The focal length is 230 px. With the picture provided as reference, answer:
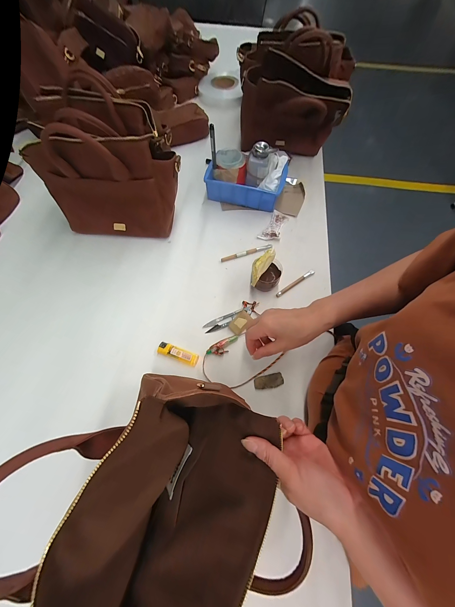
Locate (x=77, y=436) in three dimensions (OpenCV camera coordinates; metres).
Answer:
(-0.144, 0.128, 0.224)

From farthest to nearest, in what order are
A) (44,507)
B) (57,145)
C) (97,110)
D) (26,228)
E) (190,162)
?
(190,162) → (26,228) → (97,110) → (57,145) → (44,507)

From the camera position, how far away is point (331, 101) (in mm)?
583

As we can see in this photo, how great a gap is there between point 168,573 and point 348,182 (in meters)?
2.466

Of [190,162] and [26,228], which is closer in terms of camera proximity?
[26,228]

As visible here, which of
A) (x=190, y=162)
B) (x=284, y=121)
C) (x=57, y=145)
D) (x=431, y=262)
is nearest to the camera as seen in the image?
(x=431, y=262)

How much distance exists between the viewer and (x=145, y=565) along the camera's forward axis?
0.250 metres

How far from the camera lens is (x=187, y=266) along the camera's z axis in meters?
0.549

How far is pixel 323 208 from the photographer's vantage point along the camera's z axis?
673 millimetres

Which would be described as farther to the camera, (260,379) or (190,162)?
(190,162)

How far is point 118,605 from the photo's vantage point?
229mm

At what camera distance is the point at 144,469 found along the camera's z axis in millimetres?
227

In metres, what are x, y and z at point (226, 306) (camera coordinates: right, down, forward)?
(-0.001, 0.006, 0.500)

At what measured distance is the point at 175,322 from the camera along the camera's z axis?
0.497 m

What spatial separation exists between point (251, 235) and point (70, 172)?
15.86 inches

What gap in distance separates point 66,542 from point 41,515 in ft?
0.269

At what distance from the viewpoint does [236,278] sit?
1.735ft

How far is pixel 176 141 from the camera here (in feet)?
2.666

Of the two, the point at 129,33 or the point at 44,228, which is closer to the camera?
the point at 44,228

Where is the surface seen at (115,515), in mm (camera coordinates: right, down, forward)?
(-100, 188, 207)

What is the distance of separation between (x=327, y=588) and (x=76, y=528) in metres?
0.337

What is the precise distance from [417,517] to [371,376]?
101 millimetres

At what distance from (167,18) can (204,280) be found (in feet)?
3.379
